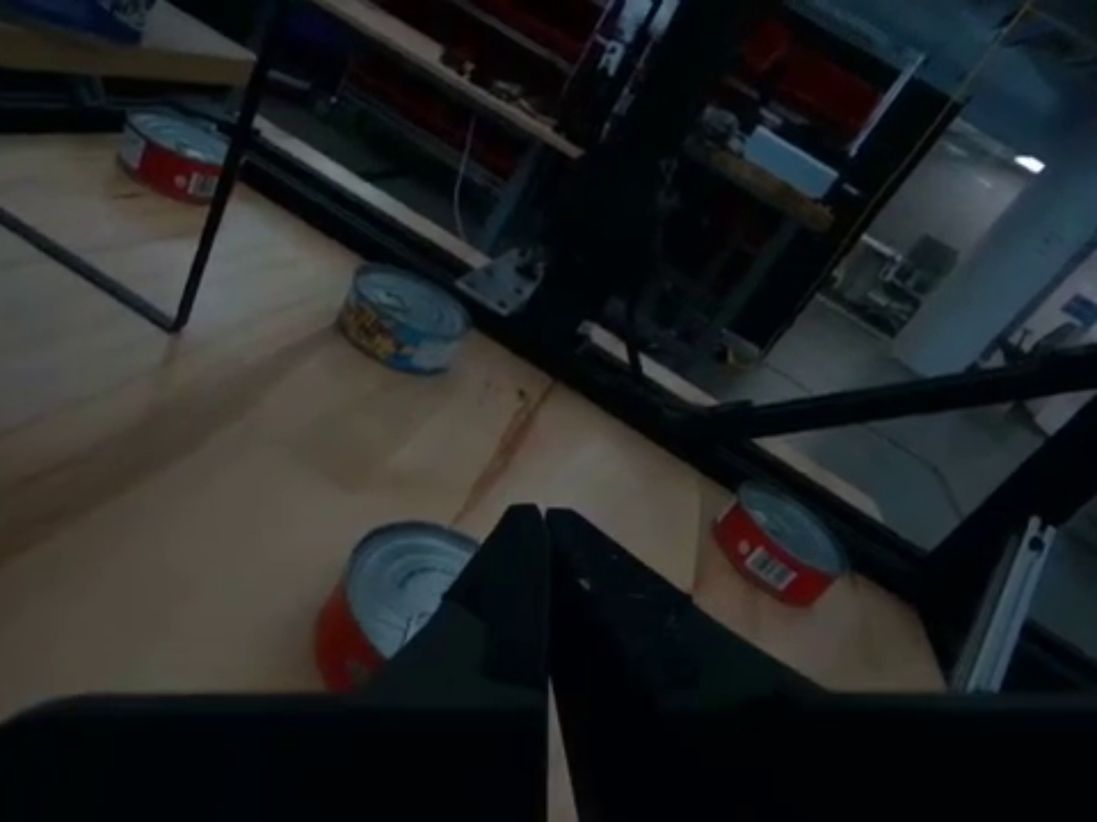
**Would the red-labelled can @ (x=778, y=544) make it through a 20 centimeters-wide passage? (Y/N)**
Y

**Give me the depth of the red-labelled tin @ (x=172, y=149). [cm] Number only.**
51.7

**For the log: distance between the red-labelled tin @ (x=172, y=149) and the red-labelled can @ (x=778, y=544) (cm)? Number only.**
48.8

